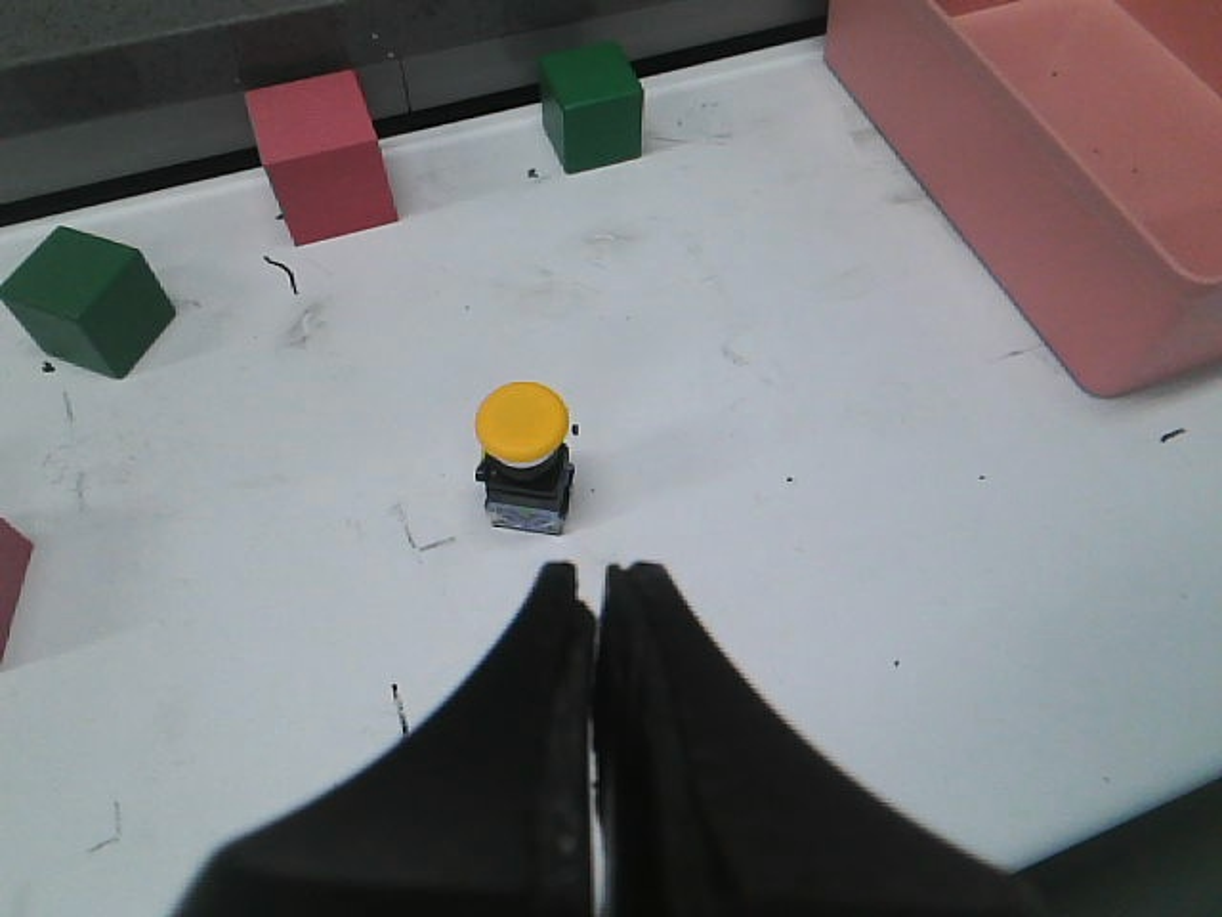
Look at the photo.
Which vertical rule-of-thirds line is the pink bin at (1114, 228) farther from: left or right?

left

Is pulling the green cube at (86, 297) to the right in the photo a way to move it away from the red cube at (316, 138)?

no

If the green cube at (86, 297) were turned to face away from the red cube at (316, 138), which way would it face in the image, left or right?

left

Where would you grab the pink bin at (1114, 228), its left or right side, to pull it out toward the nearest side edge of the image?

right

